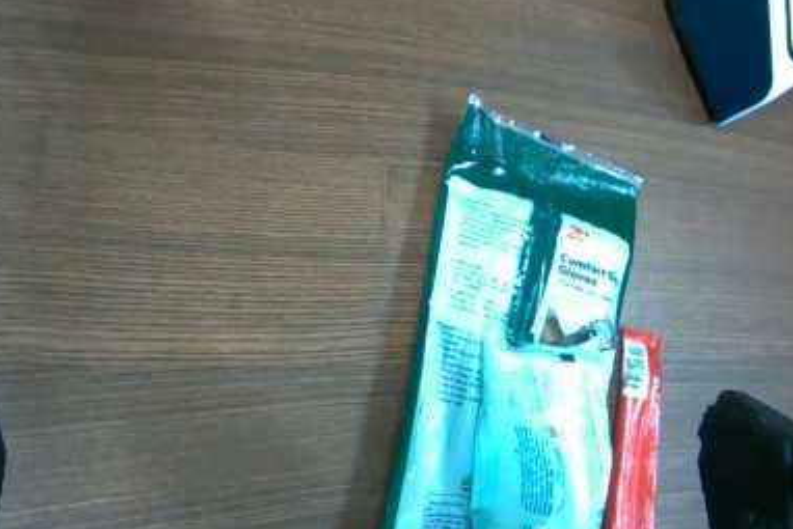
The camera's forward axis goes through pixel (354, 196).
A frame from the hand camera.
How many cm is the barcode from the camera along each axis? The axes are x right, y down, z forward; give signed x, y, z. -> 16.4, 8.9, 39.4
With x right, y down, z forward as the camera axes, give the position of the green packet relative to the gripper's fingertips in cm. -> 10.2, -3.1, 27.6
